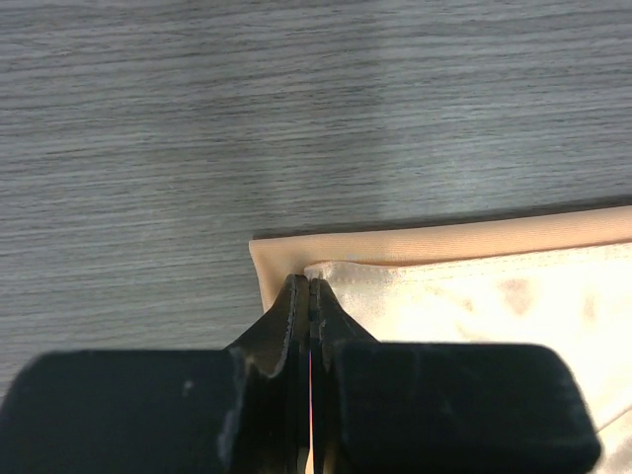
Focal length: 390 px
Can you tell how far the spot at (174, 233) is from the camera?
15 centimeters.
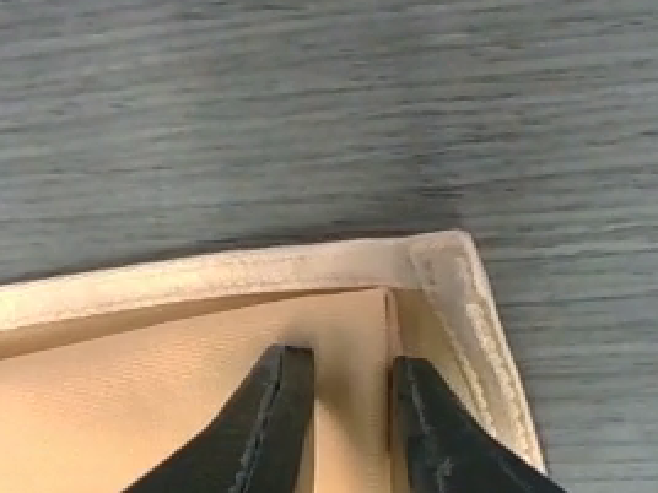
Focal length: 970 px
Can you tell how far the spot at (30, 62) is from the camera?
15 centimeters.
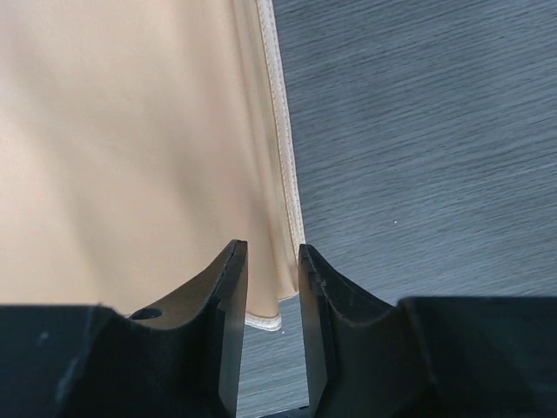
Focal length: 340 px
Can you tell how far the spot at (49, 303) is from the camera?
20 centimeters.
